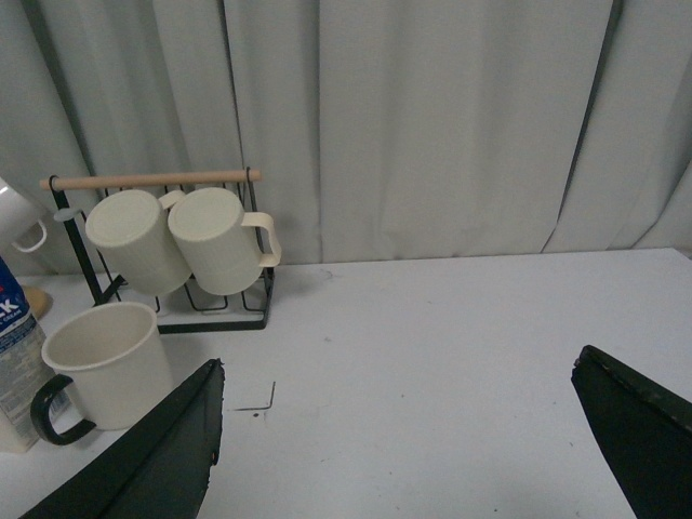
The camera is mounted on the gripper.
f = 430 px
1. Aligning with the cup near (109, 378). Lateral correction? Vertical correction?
Left 0.207 meters / down 0.192 meters
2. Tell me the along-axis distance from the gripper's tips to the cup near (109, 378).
0.185 meters
